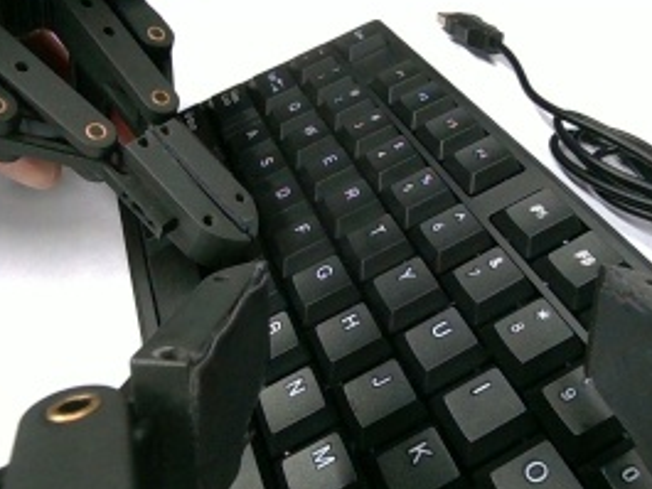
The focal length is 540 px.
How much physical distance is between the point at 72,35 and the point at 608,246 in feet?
0.524

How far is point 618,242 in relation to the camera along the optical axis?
0.129 metres

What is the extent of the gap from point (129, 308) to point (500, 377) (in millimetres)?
128

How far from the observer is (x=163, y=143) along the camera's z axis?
0.152 meters

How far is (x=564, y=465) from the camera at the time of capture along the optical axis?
10.0cm

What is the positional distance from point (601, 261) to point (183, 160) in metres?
0.113

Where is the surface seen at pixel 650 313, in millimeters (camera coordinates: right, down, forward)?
(45, 10, 71)

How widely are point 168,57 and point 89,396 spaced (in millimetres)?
130

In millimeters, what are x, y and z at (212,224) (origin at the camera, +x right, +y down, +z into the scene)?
(-30, -5, 148)

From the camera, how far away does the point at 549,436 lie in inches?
4.25

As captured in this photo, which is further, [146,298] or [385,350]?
[146,298]

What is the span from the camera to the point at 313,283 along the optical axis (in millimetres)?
148

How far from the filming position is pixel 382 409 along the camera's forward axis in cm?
11.9

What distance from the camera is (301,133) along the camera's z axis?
0.194 meters

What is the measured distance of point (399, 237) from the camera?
14.9 cm

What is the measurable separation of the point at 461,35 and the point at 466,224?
0.125 meters

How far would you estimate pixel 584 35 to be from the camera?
0.727 feet

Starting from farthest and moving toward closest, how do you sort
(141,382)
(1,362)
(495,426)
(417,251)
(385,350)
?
(1,362)
(417,251)
(385,350)
(495,426)
(141,382)

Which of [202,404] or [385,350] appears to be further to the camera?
[385,350]

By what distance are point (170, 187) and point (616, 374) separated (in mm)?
115

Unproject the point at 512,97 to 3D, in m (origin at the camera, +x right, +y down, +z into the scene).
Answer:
(0.074, -0.059, 0.208)

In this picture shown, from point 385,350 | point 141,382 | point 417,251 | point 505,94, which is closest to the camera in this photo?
point 141,382

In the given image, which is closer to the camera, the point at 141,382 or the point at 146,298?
the point at 141,382
